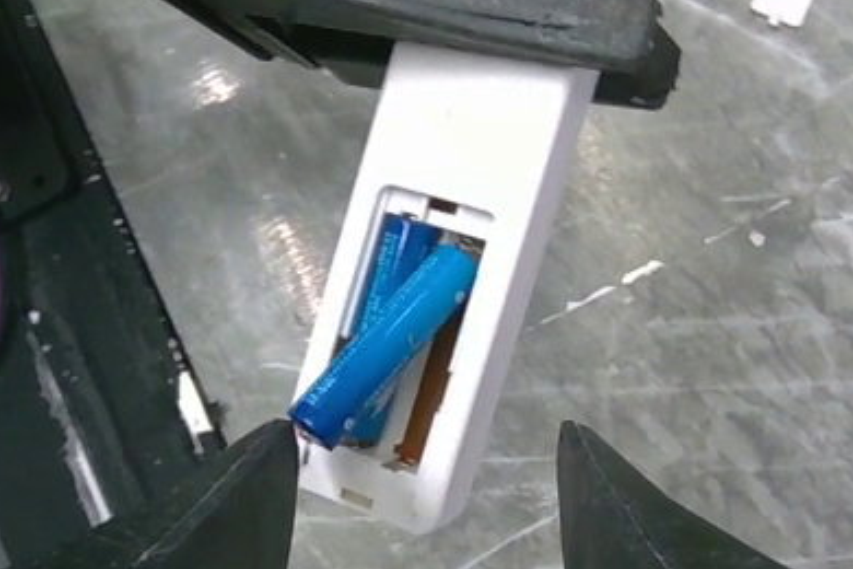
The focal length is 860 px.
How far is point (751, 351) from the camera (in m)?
0.373
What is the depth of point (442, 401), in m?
0.165
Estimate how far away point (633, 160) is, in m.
0.383
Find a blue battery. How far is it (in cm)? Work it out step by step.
Location: (434, 292)
Edge pixels: (307, 435), (468, 253)
Apparent size = √((468 - 307)² + (435 - 253)²) = 243 px
Physical size ≈ 4.5 cm
Depth = focal length · physical size / apparent size = 860 · 4.5 / 243 = 15.9 cm
